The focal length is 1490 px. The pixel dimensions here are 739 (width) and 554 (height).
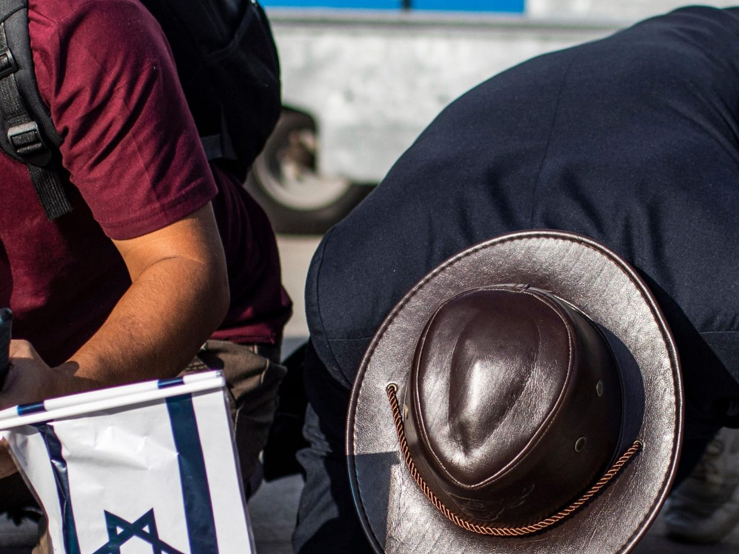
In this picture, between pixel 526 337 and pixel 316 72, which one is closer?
pixel 526 337

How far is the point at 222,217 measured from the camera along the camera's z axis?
96.0 inches

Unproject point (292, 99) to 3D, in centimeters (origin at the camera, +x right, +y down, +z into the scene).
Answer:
(-34, -78, 656)

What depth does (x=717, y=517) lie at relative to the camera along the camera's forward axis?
307 cm

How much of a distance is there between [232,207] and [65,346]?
1.18 feet

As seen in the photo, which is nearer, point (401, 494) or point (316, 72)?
point (401, 494)

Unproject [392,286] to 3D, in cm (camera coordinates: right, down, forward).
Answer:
(3, 1, 224)

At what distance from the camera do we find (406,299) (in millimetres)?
2150

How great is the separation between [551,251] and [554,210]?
107mm

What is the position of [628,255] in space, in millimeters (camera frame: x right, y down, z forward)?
(365, -30, 2141)

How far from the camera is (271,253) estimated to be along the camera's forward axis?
2668mm

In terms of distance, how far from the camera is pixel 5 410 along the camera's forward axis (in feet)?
5.71

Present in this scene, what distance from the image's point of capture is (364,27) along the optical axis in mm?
6555

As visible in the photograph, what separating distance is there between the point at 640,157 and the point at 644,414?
0.42m

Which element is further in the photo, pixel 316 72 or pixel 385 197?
pixel 316 72

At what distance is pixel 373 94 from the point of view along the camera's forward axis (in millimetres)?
6551

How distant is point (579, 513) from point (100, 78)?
86 cm

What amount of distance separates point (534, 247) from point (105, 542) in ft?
2.40

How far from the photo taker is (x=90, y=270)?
7.58 feet

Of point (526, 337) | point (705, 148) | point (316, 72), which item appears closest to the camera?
point (526, 337)

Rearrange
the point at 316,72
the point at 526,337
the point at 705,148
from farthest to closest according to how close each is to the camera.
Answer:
the point at 316,72 > the point at 705,148 > the point at 526,337

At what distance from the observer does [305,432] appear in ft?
7.87

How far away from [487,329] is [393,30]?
15.6 feet
